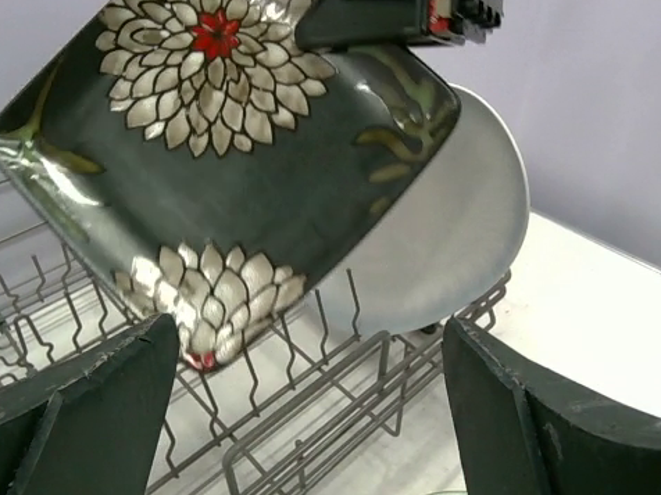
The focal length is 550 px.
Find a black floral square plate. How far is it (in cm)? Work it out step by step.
Pixel: (213, 161)
Edges: (90, 270), (301, 51)
Span in the image = sqrt((301 - 90)^2 + (270 - 51)^2) = 304 px
True span ≈ 16.1 cm
Distance = focal length * true span / span in the image = 550 * 16.1 / 304 = 29.1 cm
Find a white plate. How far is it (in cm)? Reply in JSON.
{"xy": [453, 233], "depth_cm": 45.8}
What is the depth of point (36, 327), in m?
0.616
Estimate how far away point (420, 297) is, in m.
0.497
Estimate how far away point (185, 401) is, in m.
0.549
